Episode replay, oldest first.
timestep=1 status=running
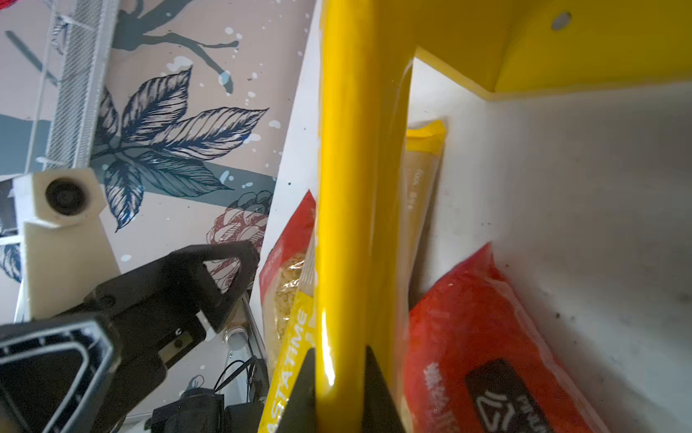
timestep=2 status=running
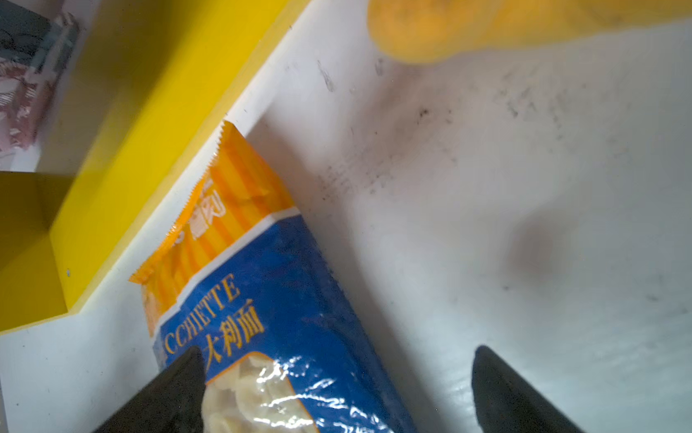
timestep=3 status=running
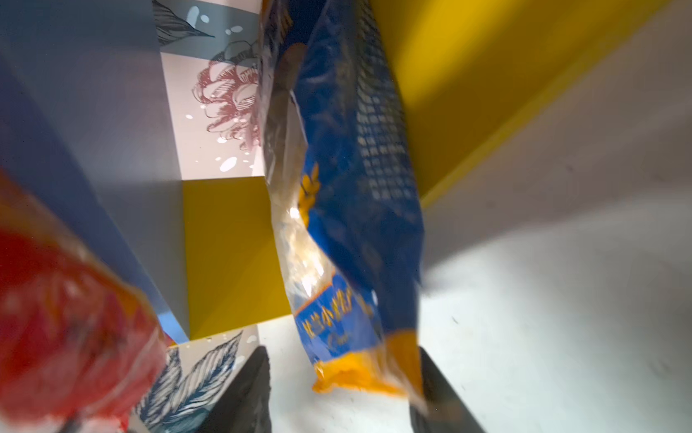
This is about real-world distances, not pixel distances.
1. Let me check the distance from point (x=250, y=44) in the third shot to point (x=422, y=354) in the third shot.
457 millimeters
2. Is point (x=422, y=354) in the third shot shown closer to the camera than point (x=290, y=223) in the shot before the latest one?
Yes
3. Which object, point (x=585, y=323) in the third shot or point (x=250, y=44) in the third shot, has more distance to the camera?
Point (x=250, y=44) in the third shot
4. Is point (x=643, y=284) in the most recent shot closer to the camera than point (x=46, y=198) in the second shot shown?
Yes
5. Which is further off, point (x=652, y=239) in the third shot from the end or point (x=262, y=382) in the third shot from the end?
Point (x=262, y=382) in the third shot from the end
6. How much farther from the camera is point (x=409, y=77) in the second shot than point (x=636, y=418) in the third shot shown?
48 millimeters
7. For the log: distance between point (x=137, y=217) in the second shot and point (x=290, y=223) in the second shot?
199 millimeters
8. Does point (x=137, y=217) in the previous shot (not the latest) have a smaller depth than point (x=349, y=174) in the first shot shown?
No
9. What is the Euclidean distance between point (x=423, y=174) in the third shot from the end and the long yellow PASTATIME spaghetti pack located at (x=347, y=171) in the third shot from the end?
170 millimeters
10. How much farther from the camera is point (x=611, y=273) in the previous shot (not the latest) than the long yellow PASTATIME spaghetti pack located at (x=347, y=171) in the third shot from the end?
37 millimeters
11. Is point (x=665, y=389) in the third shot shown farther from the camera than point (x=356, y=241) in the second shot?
No
